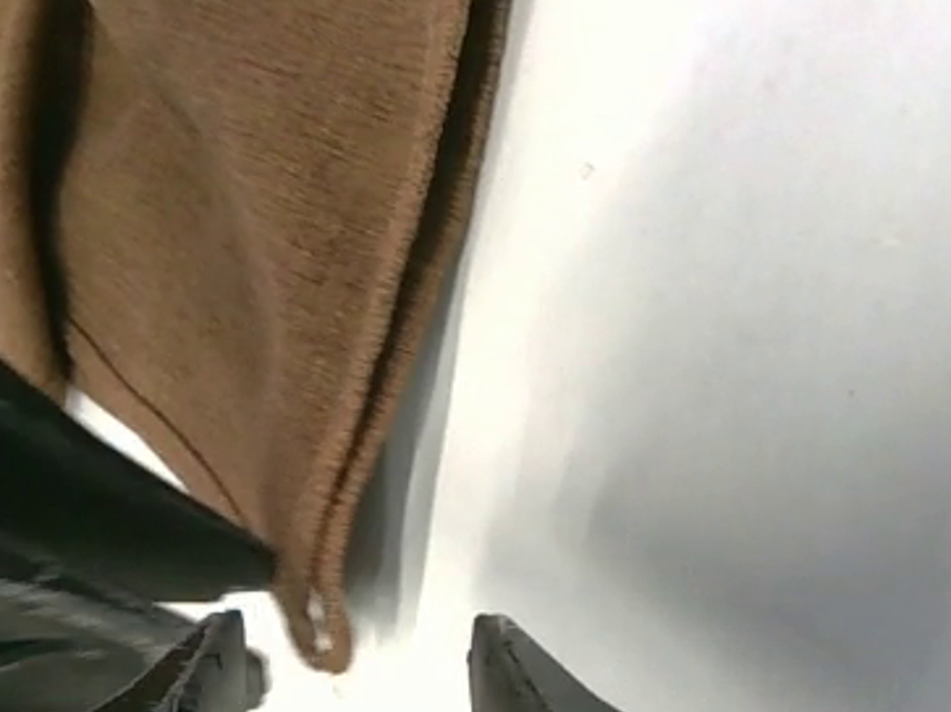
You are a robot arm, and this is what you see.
Ignoring left-right and up-down, how far ahead of the fingers along the tool axis is the brown cloth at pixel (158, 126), in inches? Leave out the unit.
=> 5.4
Are the gripper and the brown cloth aligned to within 1 inch? (Y/N)
=> N.
